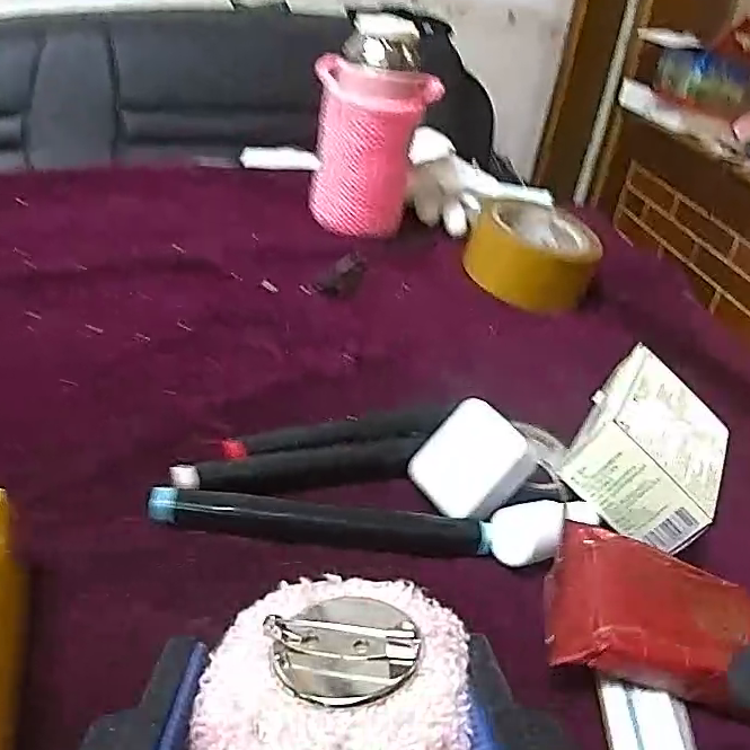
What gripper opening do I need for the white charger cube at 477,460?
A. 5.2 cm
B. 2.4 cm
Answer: A
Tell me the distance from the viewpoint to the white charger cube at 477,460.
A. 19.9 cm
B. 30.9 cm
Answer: B
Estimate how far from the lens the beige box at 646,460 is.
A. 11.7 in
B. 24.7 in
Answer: A
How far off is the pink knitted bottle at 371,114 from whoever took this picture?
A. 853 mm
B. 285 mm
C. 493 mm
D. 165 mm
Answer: C
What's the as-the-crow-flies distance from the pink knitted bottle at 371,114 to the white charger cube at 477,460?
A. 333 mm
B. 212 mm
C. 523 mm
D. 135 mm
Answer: A
